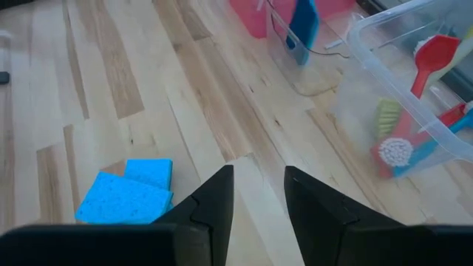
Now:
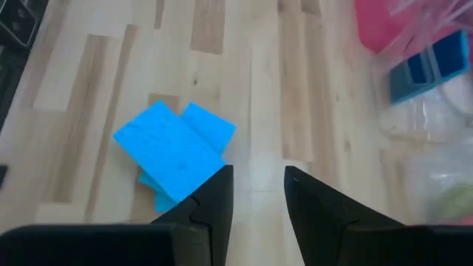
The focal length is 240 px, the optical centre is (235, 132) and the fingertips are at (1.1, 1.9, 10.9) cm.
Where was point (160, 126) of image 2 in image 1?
[109, 191]
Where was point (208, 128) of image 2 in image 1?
[148, 172]
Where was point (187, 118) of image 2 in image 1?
[129, 174]
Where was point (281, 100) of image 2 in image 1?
[205, 116]
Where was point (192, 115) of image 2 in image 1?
[133, 169]
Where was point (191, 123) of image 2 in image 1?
[134, 176]
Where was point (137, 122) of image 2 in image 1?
[89, 197]
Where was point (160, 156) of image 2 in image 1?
[115, 213]
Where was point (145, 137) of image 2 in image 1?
[99, 205]
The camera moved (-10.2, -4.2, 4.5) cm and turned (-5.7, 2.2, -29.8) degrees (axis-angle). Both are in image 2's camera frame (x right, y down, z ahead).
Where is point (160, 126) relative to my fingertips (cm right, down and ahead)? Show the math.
In image 1: (109, 191)
Lens distortion: small
Corrected for the turn = (109, 191) rotated by (5.7, -2.2, 29.8) degrees = (91, 95)
Parallax in x = 91 - 160 = -69 px
Pixels from centre = 91 - 235 = -144 px
Depth = (focal length * move right - pixels from centre * move ahead) / parallax = (240 * (-10.2) - (-144) * 4.5) / (-69) = (-2448 - (-648)) / (-69) = -1800 / (-69) = 26.1 cm
Right of the camera ≈ -8.3 cm
Down from the camera ≈ -0.7 cm
Offset = (right, down, depth) - fingertips = (-8.3, -0.7, 26.1) - (1.1, 1.9, 10.9) = (-9.4, -2.6, 15.2) cm
Between the fingers? no
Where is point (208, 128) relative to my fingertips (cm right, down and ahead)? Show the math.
In image 1: (148, 172)
Lens distortion: small
Corrected for the turn = (148, 172) rotated by (5.7, -2.2, 29.8) degrees = (136, 98)
Parallax in x = 136 - 208 = -72 px
Pixels from centre = 136 - 235 = -99 px
Depth = (focal length * move right - pixels from centre * move ahead) / parallax = (240 * (-10.2) - (-99) * 4.5) / (-72) = (-2448 - (-445.5)) / (-72) = -2002.5 / (-72) = 27.8 cm
Right of the camera = (x - centre x) * depth / focal length = (208 - 235) * 27.8 / 240 = -3.1 cm
Down from the camera = (y - centre y) * depth / focal length = (128 - 132) * 27.8 / 240 = -0.5 cm
Offset = (right, down, depth) - fingertips = (-3.1, -0.5, 27.8) - (1.1, 1.9, 10.9) = (-4.2, -2.4, 16.9) cm
Between the fingers? no
